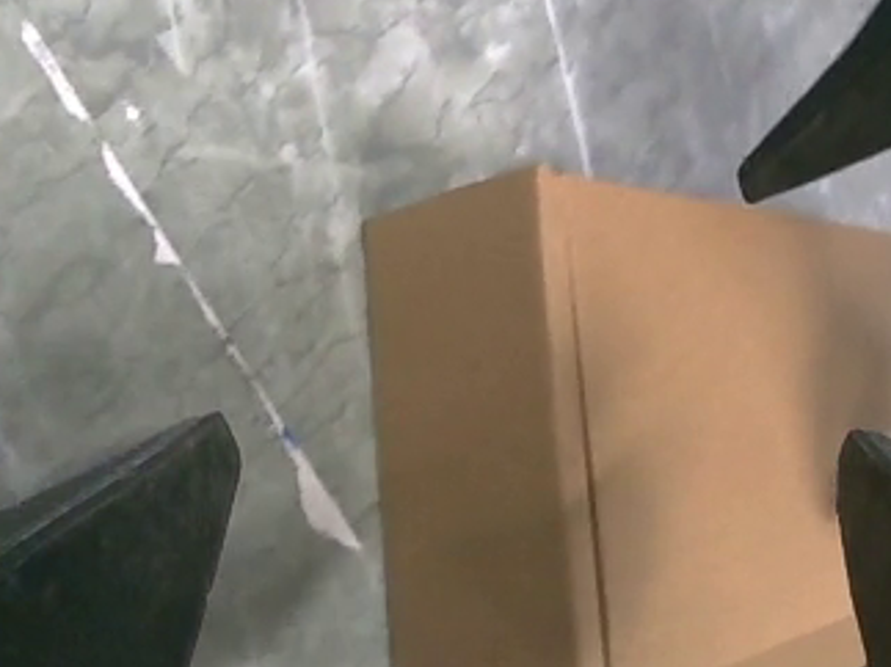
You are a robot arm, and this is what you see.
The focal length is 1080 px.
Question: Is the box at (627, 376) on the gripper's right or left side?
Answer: Right

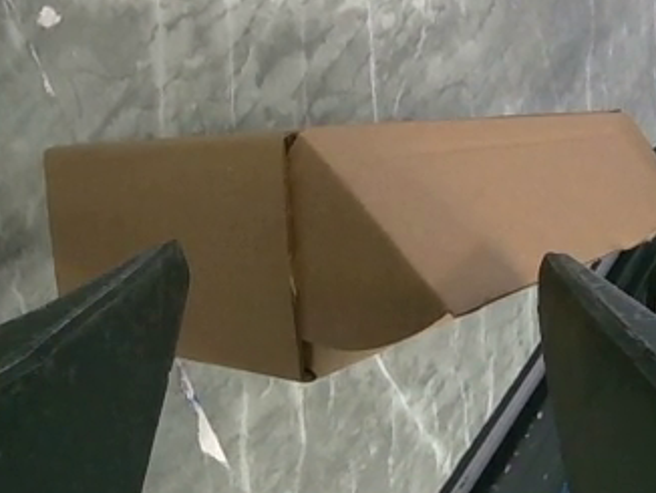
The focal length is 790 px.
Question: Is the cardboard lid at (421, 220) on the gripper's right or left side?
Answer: Right

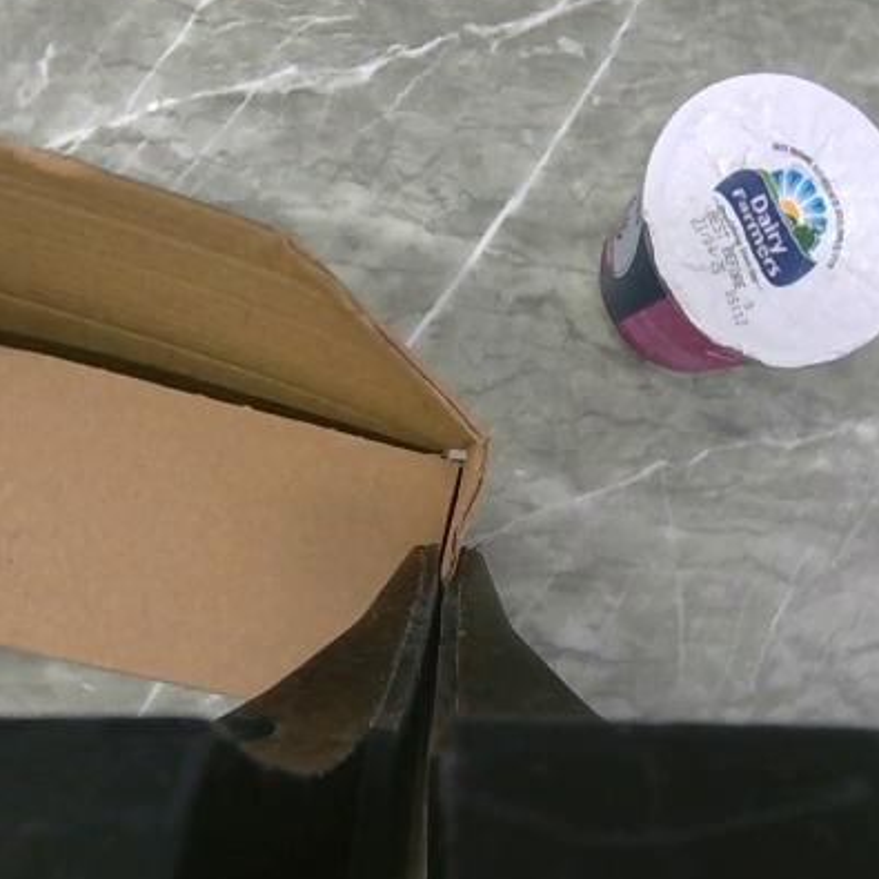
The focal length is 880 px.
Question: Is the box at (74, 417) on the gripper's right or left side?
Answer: Left

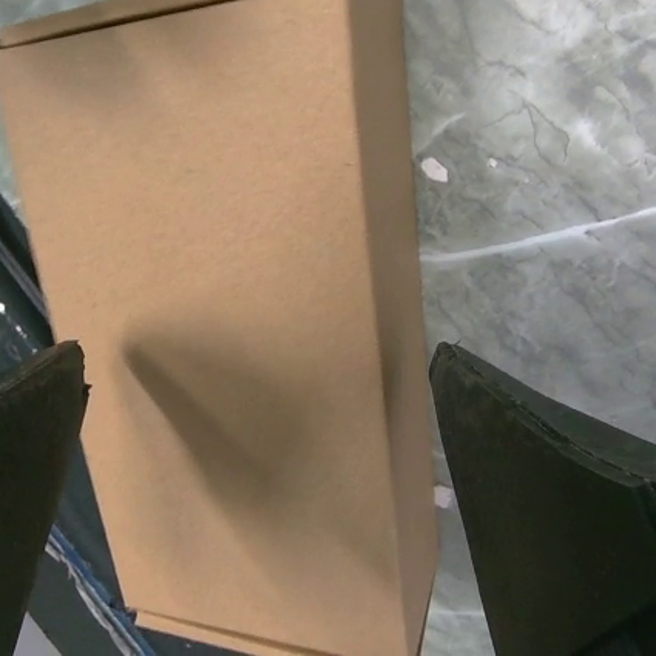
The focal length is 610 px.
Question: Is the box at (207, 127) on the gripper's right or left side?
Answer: Left

